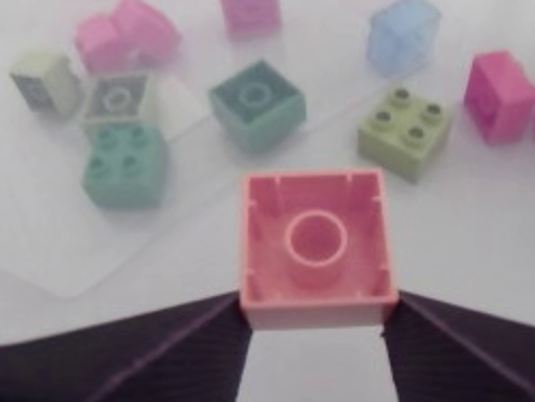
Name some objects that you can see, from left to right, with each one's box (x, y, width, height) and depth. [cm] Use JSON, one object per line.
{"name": "gray green toy block", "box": [11, 52, 71, 65], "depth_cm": 22.1}
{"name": "pink toy block", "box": [76, 13, 56, 60], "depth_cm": 23.0}
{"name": "gray green toy block", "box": [82, 123, 86, 87], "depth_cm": 19.7}
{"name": "gray green toy block", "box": [82, 71, 75, 67], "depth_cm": 22.2}
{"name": "gray green toy block", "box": [209, 61, 97, 92], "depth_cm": 21.0}
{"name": "pink toy block", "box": [242, 169, 155, 160], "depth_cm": 11.0}
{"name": "gray green toy block", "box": [358, 86, 93, 96], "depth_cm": 19.9}

